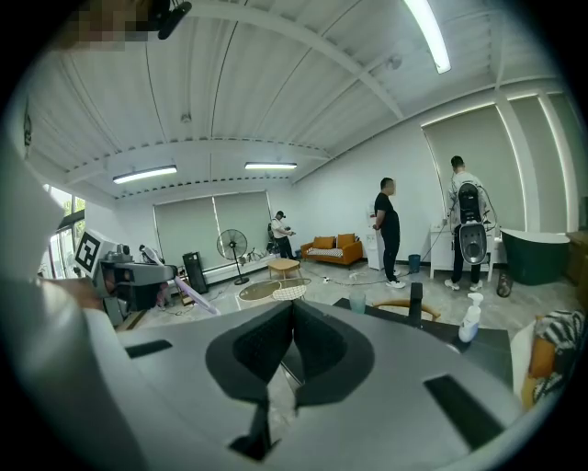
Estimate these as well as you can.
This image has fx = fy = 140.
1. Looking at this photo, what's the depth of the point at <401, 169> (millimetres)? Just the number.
2022
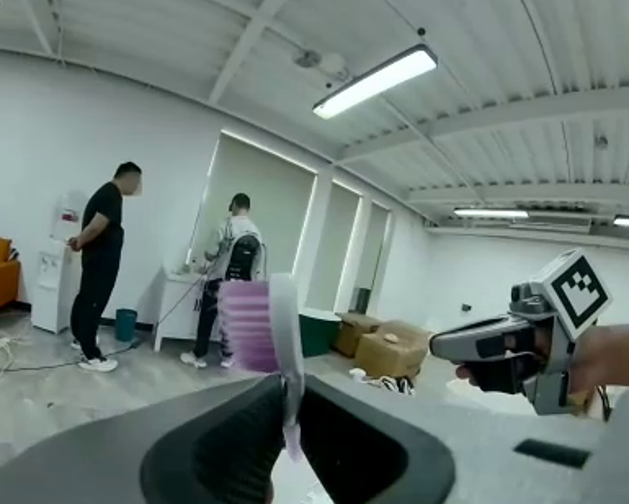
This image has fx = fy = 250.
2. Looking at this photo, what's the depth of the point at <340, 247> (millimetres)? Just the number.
3957
